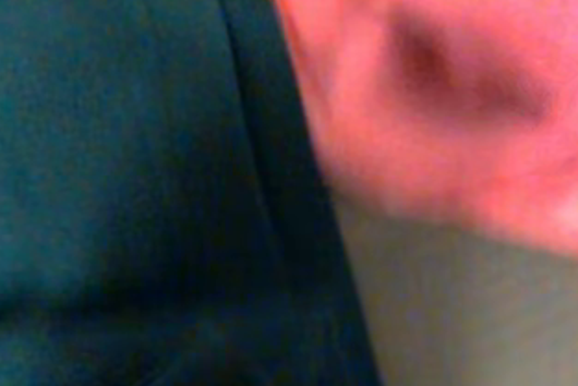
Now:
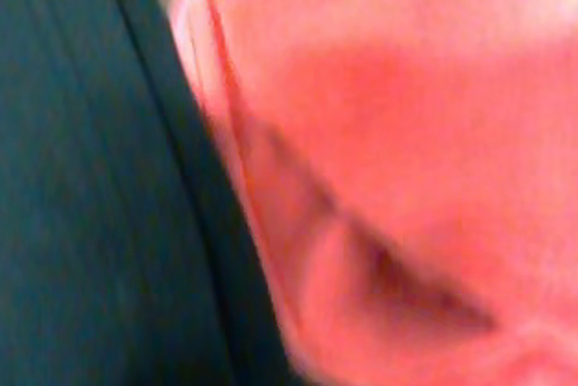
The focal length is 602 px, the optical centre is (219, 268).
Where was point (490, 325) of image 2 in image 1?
[542, 114]
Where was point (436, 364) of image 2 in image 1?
[479, 158]
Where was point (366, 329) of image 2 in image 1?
[404, 122]
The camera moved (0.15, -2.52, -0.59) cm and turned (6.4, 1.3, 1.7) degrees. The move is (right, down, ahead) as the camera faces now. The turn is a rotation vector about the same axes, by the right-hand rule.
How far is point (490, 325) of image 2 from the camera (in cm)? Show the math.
Same point in image 1: (542, 114)
Lens distortion: small
Without the rotation = (542, 114) rotated by (-6.4, -1.3, -1.7) degrees = (514, 176)
Parallax in y = 176 - 325 = -149 px
Pixels from centre = 176 - 268 = -92 px
Depth = (focal length * move down - pixels from centre * move ahead) / parallax = (602 * (-2.52) - (-92) * (-0.59)) / (-149) = (-1517.04 - 54.28) / (-149) = -1571.32 / (-149) = 10.5 cm
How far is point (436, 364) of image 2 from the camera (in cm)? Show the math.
Same point in image 1: (479, 158)
Lens distortion: small
Without the rotation = (479, 158) rotated by (-6.4, -1.3, -1.7) degrees = (457, 220)
Parallax in y = 220 - 364 = -144 px
Pixels from centre = 220 - 268 = -48 px
Depth = (focal length * move down - pixels from centre * move ahead) / parallax = (602 * (-2.52) - (-48) * (-0.59)) / (-144) = (-1517.04 - 28.32) / (-144) = -1545.36 / (-144) = 10.7 cm
